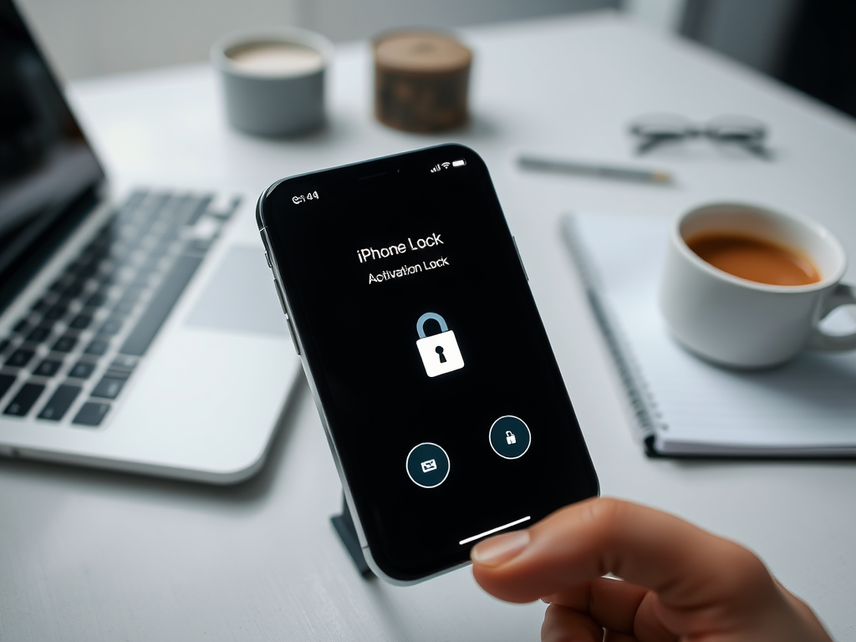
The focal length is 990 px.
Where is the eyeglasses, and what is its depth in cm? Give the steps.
Location: (709, 129)
Endpoints: (630, 129), (765, 135)
Size in pixels = sqrt((765 - 630)**2 + (135 - 129)**2) = 135 px
True size ~ 12.1 cm
Distance = focal length * true size / size in pixels = 990 * 12.1 / 135 = 88.7 cm
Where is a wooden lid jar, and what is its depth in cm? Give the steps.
Location: (421, 80)
Endpoints: (406, 31), (435, 131)
Size in pixels = sqrt((435 - 406)**2 + (131 - 31)**2) = 104 px
True size ~ 9.0 cm
Distance = focal length * true size / size in pixels = 990 * 9.0 / 104 = 85.7 cm
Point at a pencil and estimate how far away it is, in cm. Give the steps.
Location: (593, 169)
Endpoints: (518, 160), (670, 177)
Size in pixels = sqrt((670 - 518)**2 + (177 - 160)**2) = 153 px
True size ~ 13.0 cm
Distance = focal length * true size / size in pixels = 990 * 13.0 / 153 = 84.1 cm
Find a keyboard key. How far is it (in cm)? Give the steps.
Location: (160, 306)
Endpoints: (129, 354), (191, 257)
Size in pixels = sqrt((191 - 129)**2 + (354 - 257)**2) = 115 px
True size ~ 7.7 cm
Distance = focal length * true size / size in pixels = 990 * 7.7 / 115 = 66.3 cm
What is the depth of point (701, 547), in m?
0.476
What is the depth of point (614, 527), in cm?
47.4
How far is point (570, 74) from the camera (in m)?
1.002
